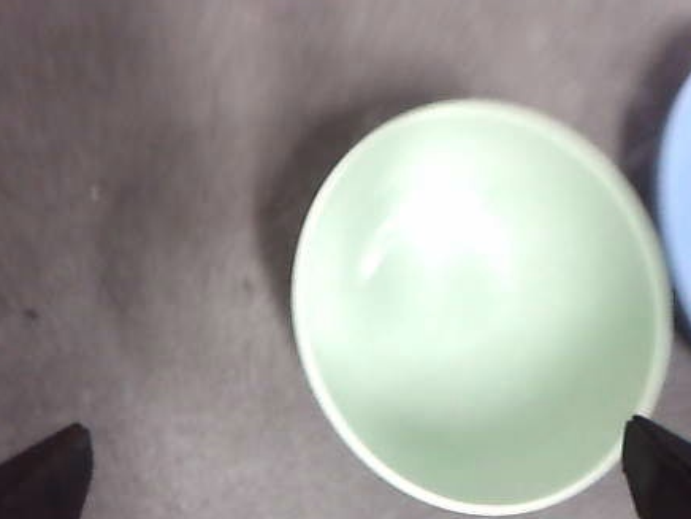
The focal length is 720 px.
What's the z-distance of the green bowl located at column 479, row 302 from the camera in centimetres? Roughly is fine. -> 29 cm
Give me the range from the camera to the surface at column 298, row 454. (in centimetres) Roughly is fine. -> 26 cm
Between the surface at column 642, row 230 and the green bowl located at column 479, row 302, how far is it in centimetres? Roughly is fine. -> 7 cm
How far from the surface at column 298, row 454 is the surface at column 235, row 10 in centimetres? Roughly is fine. -> 17 cm
distance camera the surface at column 235, row 10
(in centimetres) Roughly is fine. -> 28 cm
